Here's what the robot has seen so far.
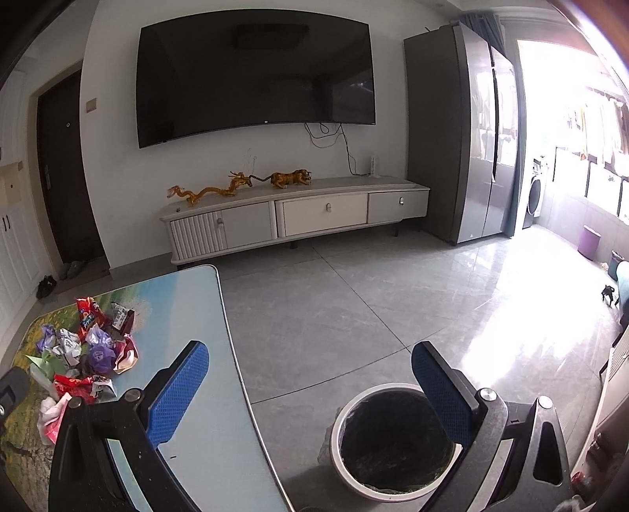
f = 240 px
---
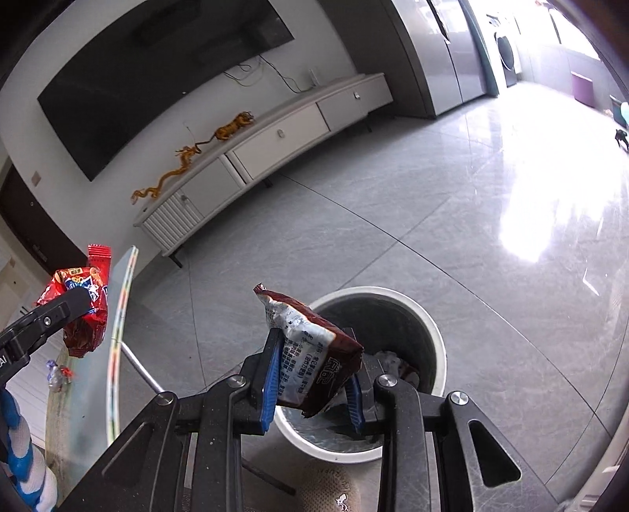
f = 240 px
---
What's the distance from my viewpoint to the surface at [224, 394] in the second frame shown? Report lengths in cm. 7
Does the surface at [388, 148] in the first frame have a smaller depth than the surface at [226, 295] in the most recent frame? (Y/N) N.
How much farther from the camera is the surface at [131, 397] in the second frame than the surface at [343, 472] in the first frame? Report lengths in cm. 53
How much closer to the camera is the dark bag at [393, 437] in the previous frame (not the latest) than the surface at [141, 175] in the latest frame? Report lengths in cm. 67
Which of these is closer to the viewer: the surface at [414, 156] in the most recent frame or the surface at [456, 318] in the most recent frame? surface at [456, 318] in the most recent frame
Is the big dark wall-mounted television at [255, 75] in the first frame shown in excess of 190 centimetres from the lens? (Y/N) N.
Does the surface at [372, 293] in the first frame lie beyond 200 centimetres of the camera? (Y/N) N.
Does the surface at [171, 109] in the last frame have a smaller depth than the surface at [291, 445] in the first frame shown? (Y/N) N.
